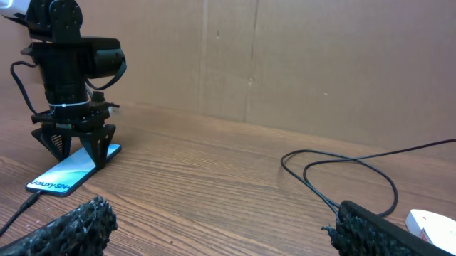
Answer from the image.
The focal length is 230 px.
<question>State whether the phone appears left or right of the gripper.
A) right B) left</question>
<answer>B</answer>
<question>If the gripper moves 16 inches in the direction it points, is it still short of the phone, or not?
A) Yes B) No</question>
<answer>B</answer>
